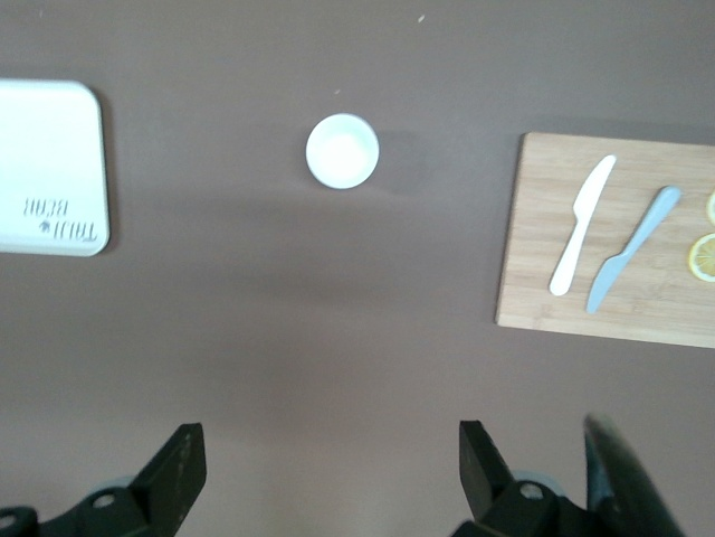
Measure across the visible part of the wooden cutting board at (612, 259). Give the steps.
Physical size ≈ 23.9 cm
Endpoints: (604, 337), (625, 140)
Size in pixels = √((625 - 604)² + (337 - 140)²) = 198 px
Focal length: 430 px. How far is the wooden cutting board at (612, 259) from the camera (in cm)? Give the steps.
Depth = focal length × physical size / size in pixels = 430 × 23.9 / 198 = 51.9 cm
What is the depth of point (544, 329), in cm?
54.8
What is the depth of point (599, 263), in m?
0.523
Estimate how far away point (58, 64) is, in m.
0.546
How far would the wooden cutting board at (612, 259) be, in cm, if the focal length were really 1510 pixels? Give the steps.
Depth = focal length × physical size / size in pixels = 1510 × 23.9 / 198 = 182.3 cm
